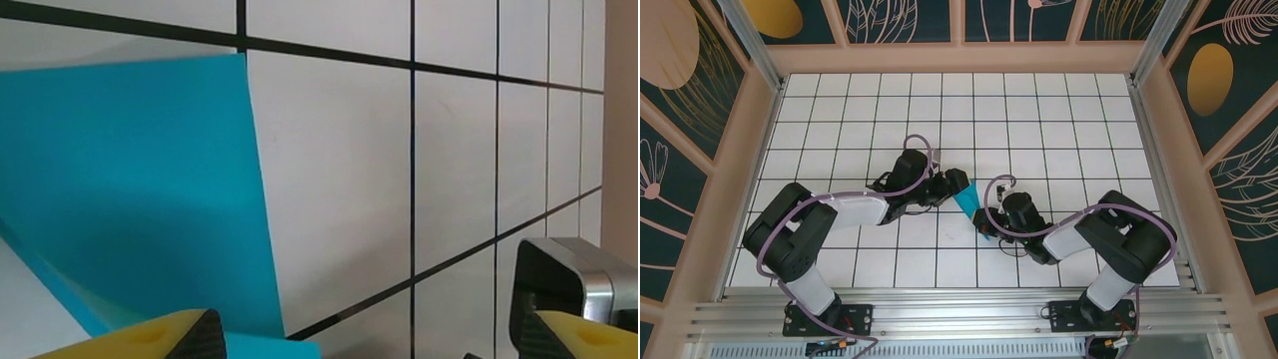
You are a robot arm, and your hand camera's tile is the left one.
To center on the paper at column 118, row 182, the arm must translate left.
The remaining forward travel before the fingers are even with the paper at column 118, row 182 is 1.7 inches.
